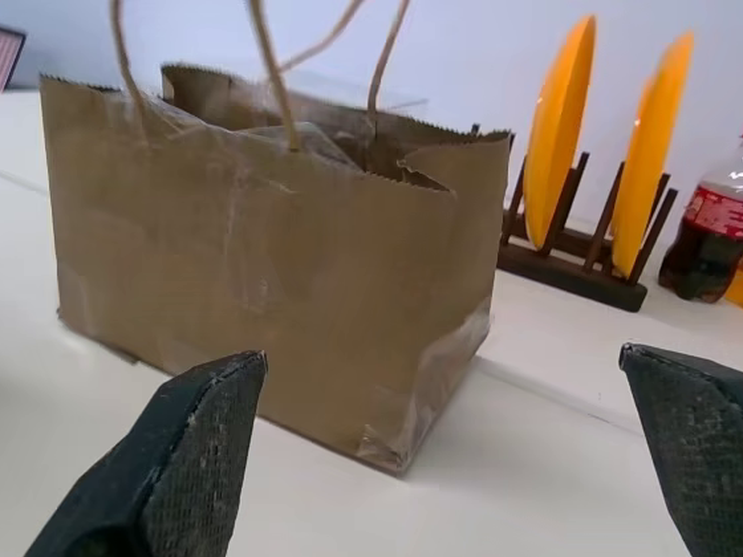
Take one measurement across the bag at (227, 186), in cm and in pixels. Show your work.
Actual size ≈ 21.8 cm
Edge pixels: (41, 100), (488, 307)
Size in pixels = √((488 - 41)² + (307 - 100)²) = 493 px
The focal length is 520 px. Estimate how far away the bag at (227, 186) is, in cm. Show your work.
Distance = focal length × actual size / size in pixels = 520 × 21.8 / 493 = 23.0 cm
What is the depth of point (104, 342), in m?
0.263
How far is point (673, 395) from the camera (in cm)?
8.4
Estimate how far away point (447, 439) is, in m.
0.247
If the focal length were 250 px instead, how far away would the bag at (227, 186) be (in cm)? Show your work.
Distance = focal length × actual size / size in pixels = 250 × 21.8 / 493 = 11.1 cm
